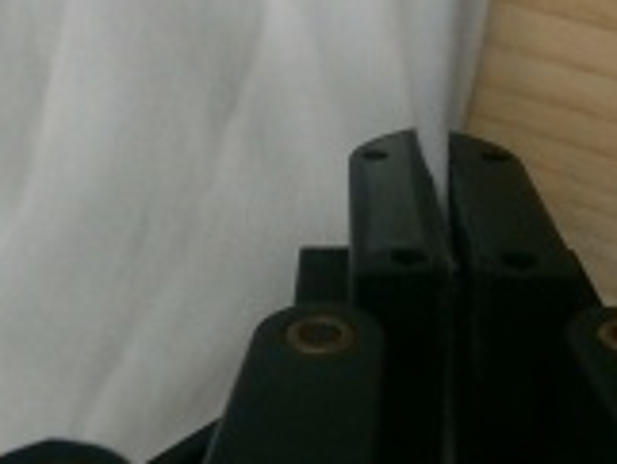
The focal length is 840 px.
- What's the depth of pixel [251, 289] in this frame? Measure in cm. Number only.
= 11.0
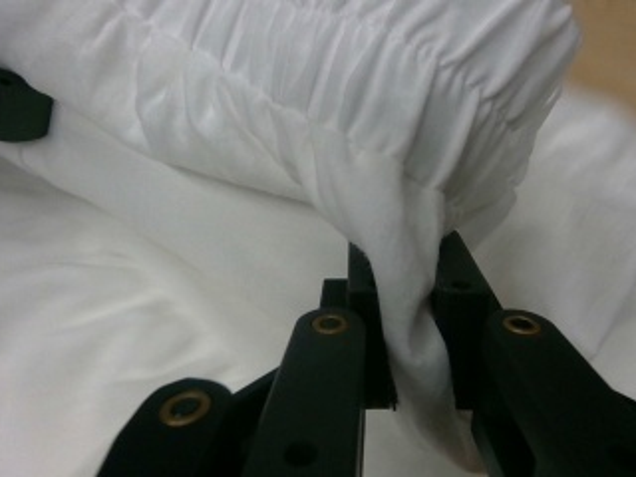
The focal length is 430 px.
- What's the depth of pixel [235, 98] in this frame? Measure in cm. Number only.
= 11.4
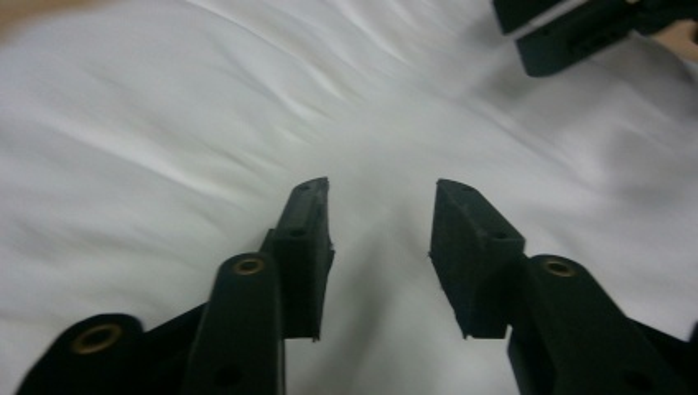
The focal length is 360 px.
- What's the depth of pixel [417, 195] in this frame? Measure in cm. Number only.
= 19.4
